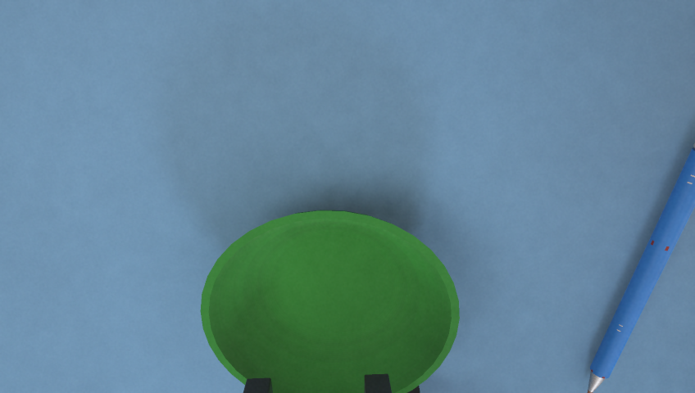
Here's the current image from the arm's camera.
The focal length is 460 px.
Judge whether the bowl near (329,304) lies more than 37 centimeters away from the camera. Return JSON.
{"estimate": false}
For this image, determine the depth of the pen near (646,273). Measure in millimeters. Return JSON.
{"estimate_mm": 184}
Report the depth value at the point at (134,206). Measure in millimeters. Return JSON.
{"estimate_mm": 180}
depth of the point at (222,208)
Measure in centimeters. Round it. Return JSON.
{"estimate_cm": 18}
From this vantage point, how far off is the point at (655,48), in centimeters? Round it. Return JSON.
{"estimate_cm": 15}
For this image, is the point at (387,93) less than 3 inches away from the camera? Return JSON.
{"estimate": false}
